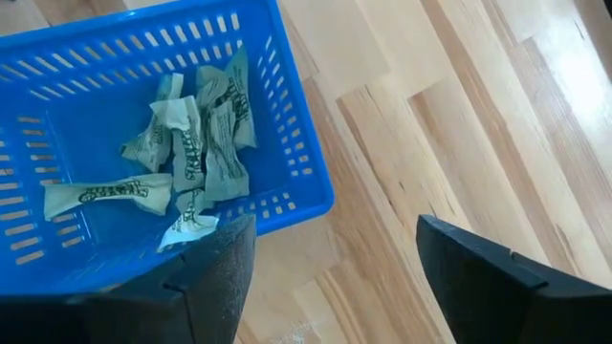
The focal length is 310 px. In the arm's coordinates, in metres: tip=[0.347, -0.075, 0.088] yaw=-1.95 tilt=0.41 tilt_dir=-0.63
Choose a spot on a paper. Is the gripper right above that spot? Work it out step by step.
Paper: pixel (145, 189)
Spot straight below the gripper: (323, 215)
Gap right in the picture ≈ -0.097 m
Gap up in the picture ≈ 0.012 m
Picture right, in the arm's axes = (cos(yaw), sin(yaw)) = (cos(-1.95), sin(-1.95)) = (-0.370, -0.929)
Picture up, in the arm's axes = (-sin(yaw), cos(yaw)) = (0.929, -0.370)
Move = gap right × picture right + gap up × picture up = -0.097 × (-0.370, -0.929) + 0.012 × (0.929, -0.370) = (0.047, 0.086) m
New position = tip + move = (0.347, -0.075) + (0.047, 0.086) = (0.394, 0.011) m
Distance to move = √(0.047² + 0.086²) = 0.098 m
Lined up (within 0.02 m)? 0.098 ≥ 0.02, so no
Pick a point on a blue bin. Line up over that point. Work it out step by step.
Blue bin: pixel (83, 68)
Spot straight below the gripper: (323, 215)
Gap right in the picture ≈ -0.121 m
Gap up in the picture ≈ 0.074 m
Picture right, in the arm's axes = (cos(yaw), sin(yaw)) = (cos(-1.95), sin(-1.95)) = (-0.370, -0.929)
Picture up, in the arm's axes = (-sin(yaw), cos(yaw)) = (0.929, -0.370)
Move = gap right × picture right + gap up × picture up = -0.121 × (-0.370, -0.929) + 0.074 × (0.929, -0.370) = (0.114, 0.085) m
New position = tip + move = (0.347, -0.075) + (0.114, 0.085) = (0.461, 0.010) m
Distance to move = √(0.114² + 0.085²) = 0.142 m
Lined up already (within 0.02 m)? 0.142 ≥ 0.02, so no
